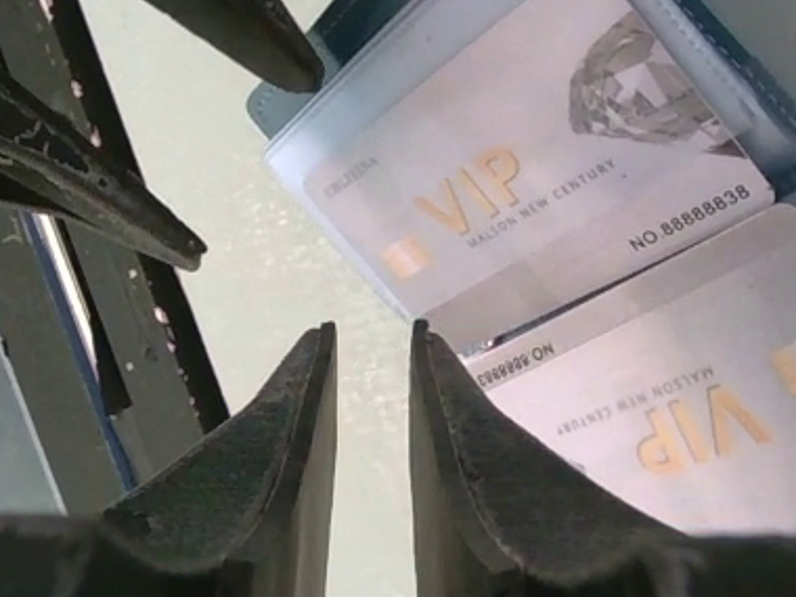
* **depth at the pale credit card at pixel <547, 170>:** 170 millimeters.
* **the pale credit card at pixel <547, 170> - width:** 52 millimeters.
